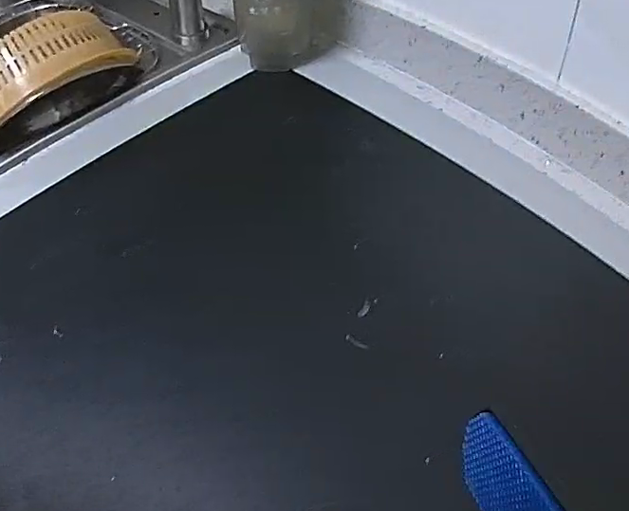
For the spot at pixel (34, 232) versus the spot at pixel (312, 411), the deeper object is the spot at pixel (34, 232).
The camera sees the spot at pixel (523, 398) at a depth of 13.1 inches.
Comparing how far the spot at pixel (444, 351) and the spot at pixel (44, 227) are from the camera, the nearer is the spot at pixel (444, 351).
